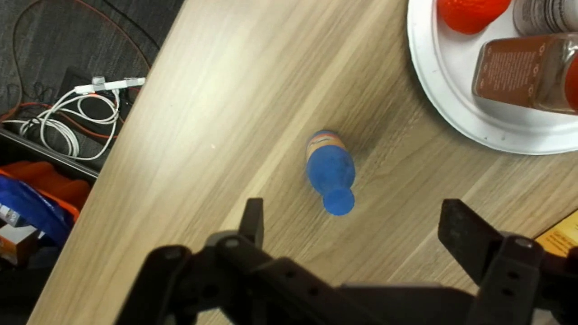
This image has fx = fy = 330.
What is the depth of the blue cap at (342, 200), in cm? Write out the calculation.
Real size ≈ 1.6 cm
Edges: (325, 206), (353, 197)
Size in the image = √((353 − 325)² + (206 − 197)²) = 29 px
Depth = focal length × real size / size in the image = 330 × 1.6 / 29 = 18.2 cm
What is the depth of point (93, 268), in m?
0.333
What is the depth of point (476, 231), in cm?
12.9
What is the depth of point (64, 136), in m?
1.408
